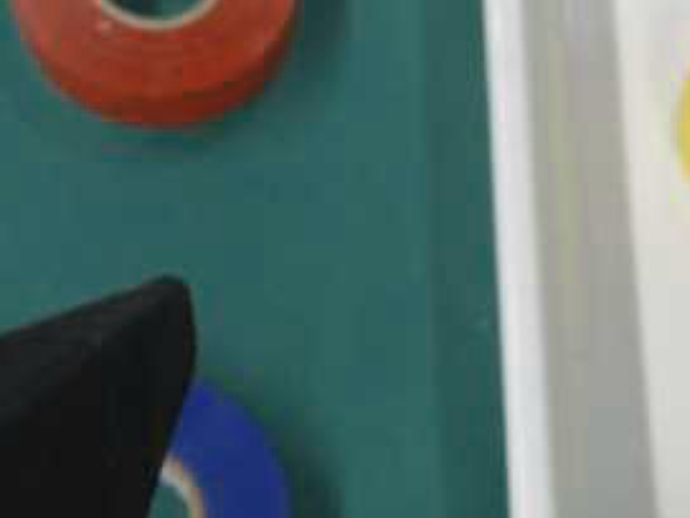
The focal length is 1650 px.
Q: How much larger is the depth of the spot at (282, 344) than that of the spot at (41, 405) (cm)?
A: ~29.1 centimeters
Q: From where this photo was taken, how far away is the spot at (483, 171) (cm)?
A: ~42.7 centimeters
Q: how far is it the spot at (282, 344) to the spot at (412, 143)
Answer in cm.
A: ~6.4 centimeters
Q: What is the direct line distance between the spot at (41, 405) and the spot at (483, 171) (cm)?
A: ~31.6 centimeters
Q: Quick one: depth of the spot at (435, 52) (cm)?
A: ~43.8 centimeters
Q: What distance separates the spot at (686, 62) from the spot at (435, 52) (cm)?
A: ~6.8 centimeters
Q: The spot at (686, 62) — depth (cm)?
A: ~43.9 centimeters
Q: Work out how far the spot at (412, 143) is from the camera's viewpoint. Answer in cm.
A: ~42.9 centimeters
